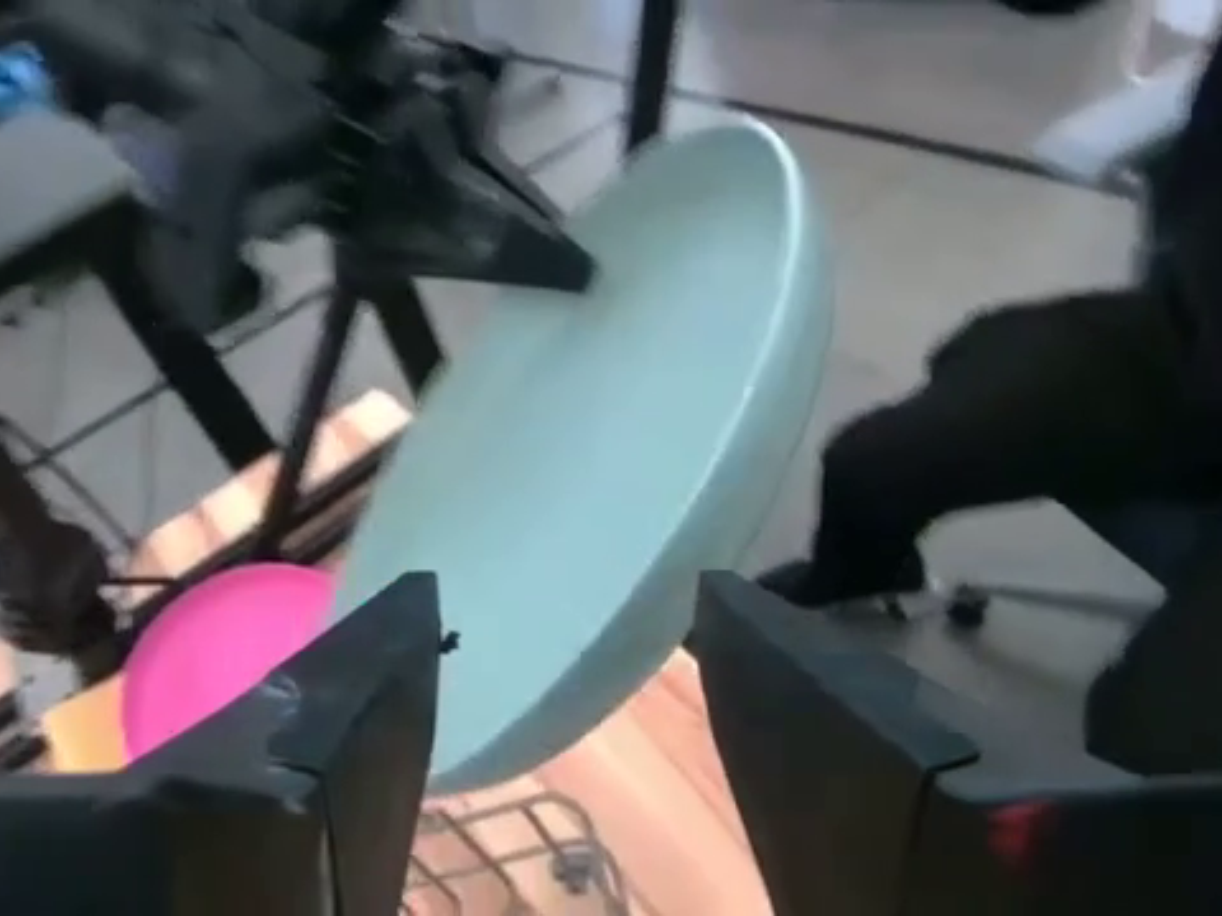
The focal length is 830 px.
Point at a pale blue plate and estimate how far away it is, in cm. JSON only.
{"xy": [581, 482], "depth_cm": 24.3}
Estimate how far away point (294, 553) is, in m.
0.792
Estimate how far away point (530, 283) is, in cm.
27.4
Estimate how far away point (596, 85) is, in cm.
385.5
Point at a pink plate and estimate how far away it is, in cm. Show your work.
Pixel: (240, 622)
Endpoints: (122, 707), (316, 571)
Size in pixels = √((316 - 122)² + (707 - 571)²) = 237 px
Real size ≈ 19.0 cm
Depth = focal length · real size / size in pixels = 830 · 19.0 / 237 = 66.5 cm
